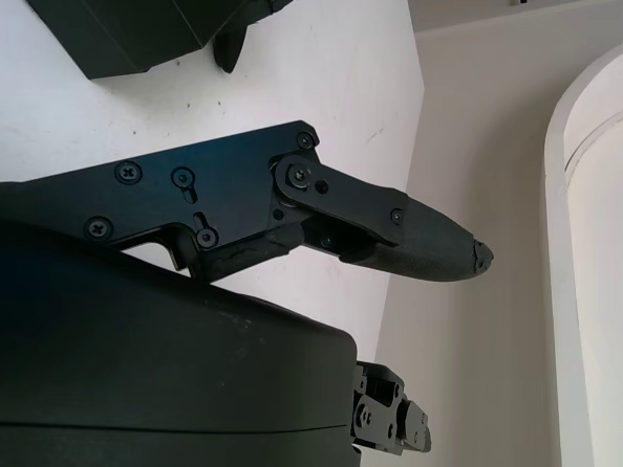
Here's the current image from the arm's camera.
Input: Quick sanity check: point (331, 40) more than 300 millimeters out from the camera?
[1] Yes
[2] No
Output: 1
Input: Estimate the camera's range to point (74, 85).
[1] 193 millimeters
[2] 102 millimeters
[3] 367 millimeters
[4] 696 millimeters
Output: 1
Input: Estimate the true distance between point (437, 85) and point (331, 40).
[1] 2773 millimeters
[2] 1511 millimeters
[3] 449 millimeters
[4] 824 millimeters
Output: 4
